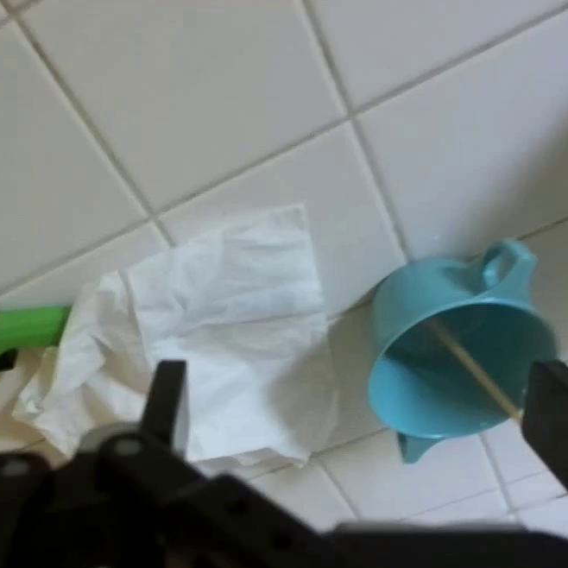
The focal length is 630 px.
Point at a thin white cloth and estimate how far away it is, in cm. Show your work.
Pixel: (213, 305)
Endpoints: (26, 385), (326, 329)
Size in pixels = sqrt((326 - 26)^2 + (385 - 329)^2) = 305 px
Physical size ≈ 19.1 cm
Depth = focal length * physical size / size in pixels = 630 * 19.1 / 305 = 39.5 cm
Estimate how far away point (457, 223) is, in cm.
34.1
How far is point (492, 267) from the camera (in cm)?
31.1
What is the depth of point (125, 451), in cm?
11.3
